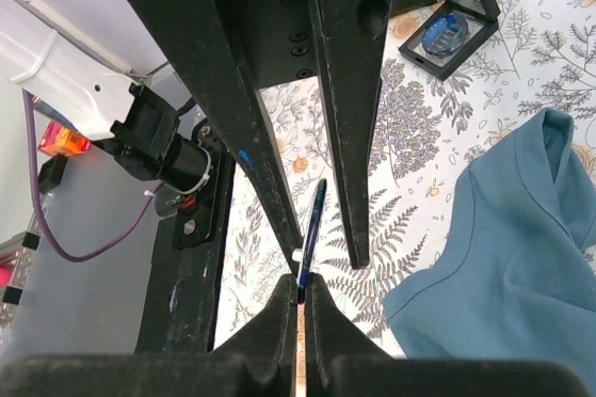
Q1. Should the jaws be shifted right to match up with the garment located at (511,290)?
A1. Yes

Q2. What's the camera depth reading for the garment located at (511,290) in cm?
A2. 26.4

